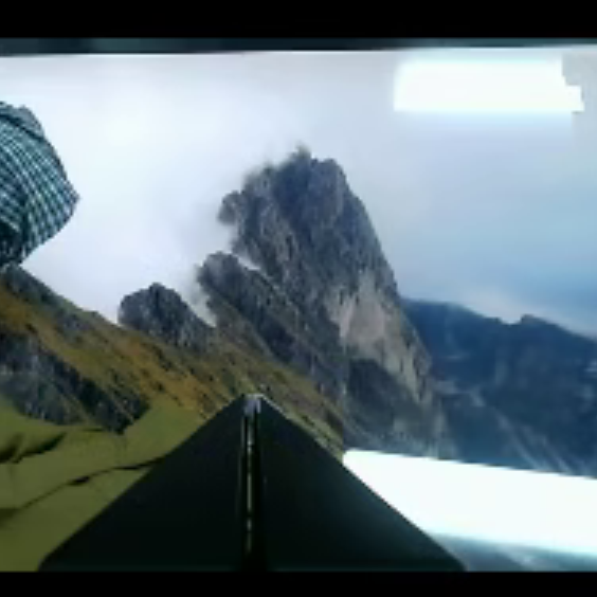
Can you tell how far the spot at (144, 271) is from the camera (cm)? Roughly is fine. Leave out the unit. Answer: 75
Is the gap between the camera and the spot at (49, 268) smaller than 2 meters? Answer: yes
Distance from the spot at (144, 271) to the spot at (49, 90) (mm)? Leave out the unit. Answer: 337
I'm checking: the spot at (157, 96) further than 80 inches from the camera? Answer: no
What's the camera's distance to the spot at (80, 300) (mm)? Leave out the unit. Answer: 735
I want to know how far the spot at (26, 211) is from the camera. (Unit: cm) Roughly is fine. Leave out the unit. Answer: 76
